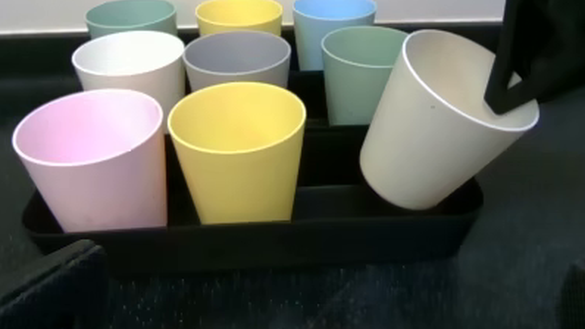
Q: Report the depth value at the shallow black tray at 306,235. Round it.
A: Roughly 27cm from the viewpoint.
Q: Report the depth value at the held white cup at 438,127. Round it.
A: Roughly 23cm from the viewpoint.
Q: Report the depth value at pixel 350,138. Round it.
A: Roughly 32cm from the viewpoint.
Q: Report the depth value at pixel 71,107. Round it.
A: Roughly 28cm from the viewpoint.
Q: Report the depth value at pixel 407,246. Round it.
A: Roughly 28cm from the viewpoint.
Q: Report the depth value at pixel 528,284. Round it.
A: Roughly 28cm from the viewpoint.
